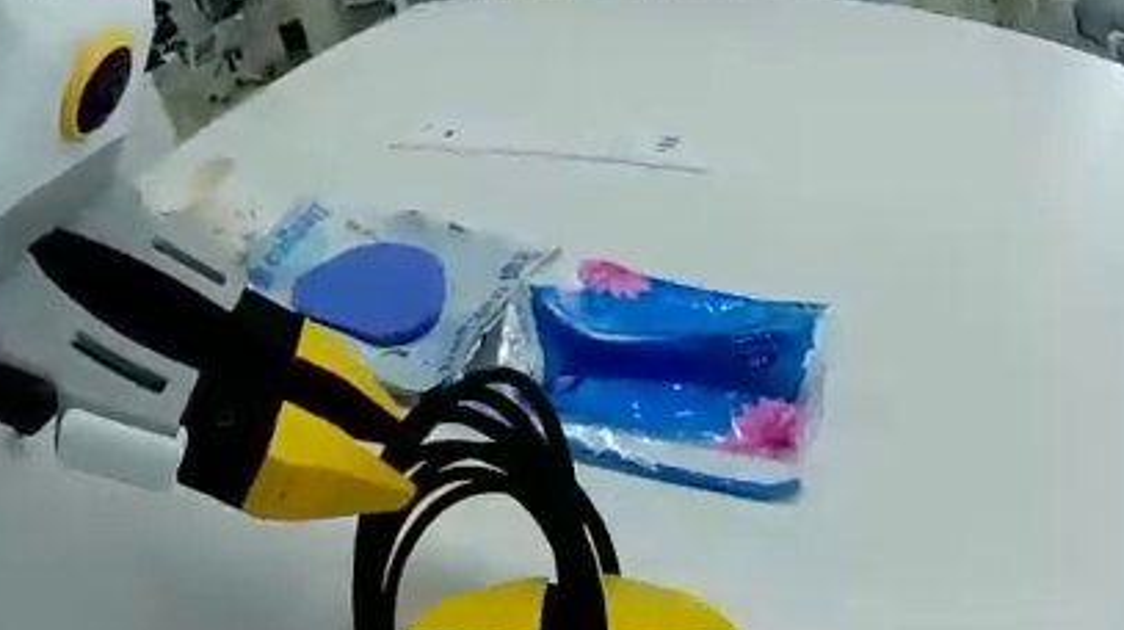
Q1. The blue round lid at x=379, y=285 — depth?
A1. ~32.6 centimeters

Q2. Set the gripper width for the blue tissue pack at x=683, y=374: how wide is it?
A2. ~13.6 centimeters

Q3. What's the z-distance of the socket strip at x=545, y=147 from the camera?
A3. ~44.8 centimeters

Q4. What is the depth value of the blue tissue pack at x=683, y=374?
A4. ~24.3 centimeters

